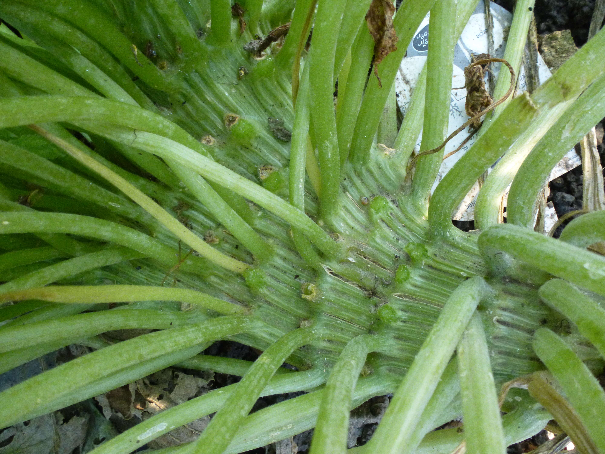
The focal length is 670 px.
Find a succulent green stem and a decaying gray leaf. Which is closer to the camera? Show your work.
Succulent green stem: pixel (149, 206), depth ~ 24.0 cm
Decaying gray leaf: pixel (158, 401), depth ~ 31.2 cm
Comparison: 24.0 < 31.2
Closer to the camera: succulent green stem
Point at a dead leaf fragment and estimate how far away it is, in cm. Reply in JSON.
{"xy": [477, 89], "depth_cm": 32.7}
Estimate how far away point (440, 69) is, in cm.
26.0
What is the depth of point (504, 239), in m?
0.232
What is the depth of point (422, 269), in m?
0.271
